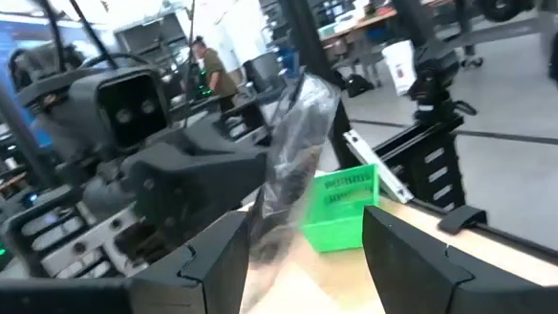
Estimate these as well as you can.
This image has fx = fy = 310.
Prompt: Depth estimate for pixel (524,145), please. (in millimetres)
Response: Looks like 1983 mm.

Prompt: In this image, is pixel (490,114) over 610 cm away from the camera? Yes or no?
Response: No.

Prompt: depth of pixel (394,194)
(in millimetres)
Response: Around 481 mm.

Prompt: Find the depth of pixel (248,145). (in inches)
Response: Depth: 10 in.

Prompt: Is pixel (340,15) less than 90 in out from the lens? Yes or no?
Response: No.

